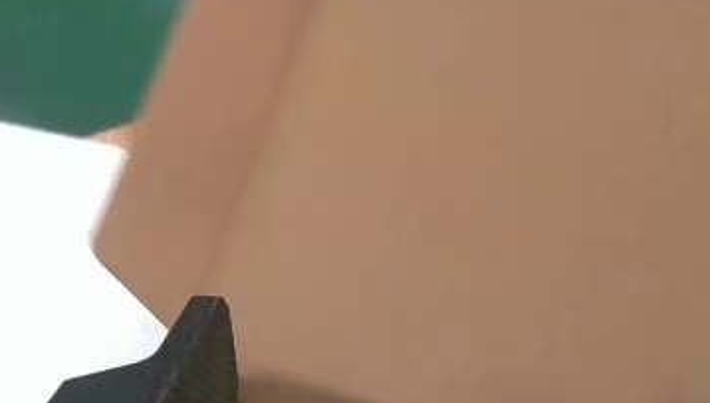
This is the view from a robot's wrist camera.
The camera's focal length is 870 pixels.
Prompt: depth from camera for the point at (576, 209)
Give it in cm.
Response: 27.1 cm.

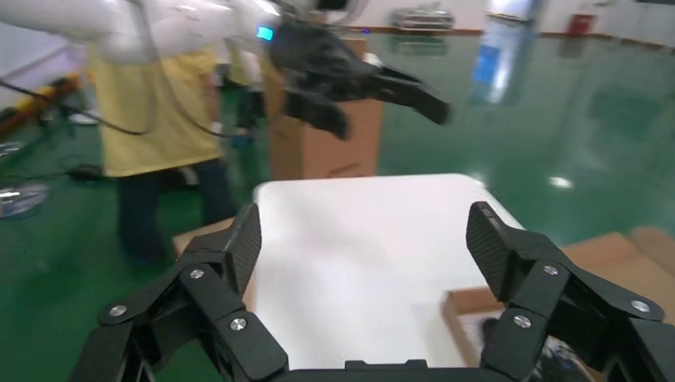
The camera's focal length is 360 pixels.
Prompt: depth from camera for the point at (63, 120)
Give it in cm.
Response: 305.1 cm.

